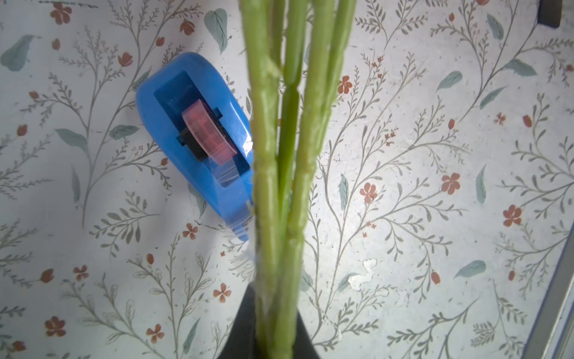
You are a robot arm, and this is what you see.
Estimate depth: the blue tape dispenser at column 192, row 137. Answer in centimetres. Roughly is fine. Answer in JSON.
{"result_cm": 12}
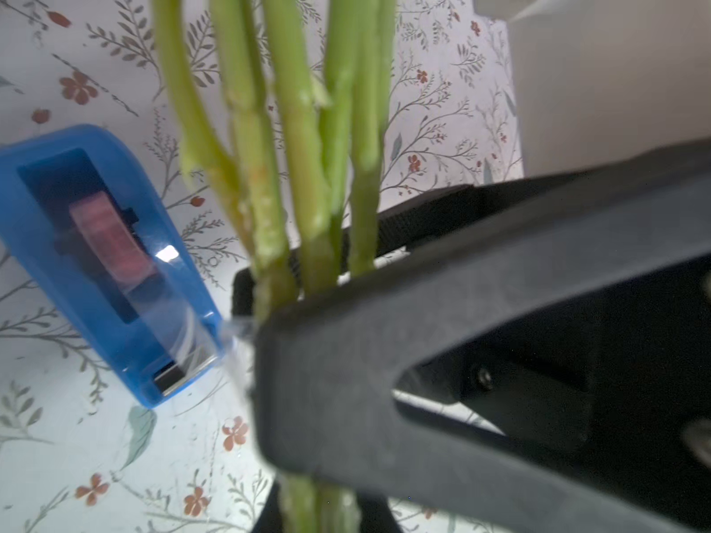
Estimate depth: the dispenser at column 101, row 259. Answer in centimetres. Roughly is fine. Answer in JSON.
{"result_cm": 11}
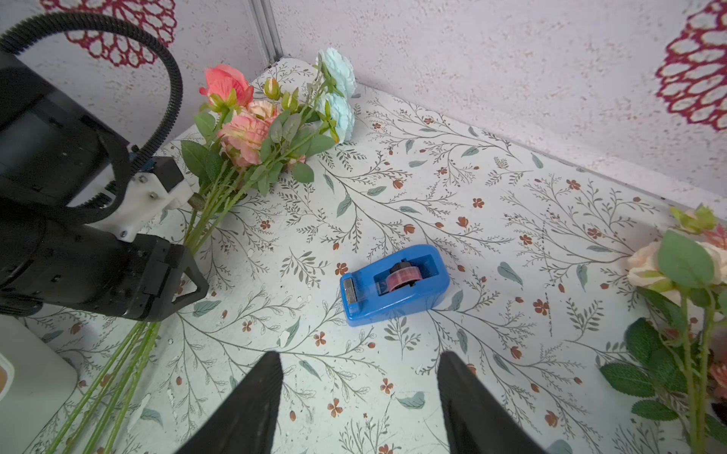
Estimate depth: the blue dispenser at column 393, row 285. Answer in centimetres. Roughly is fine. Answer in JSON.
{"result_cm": 26}
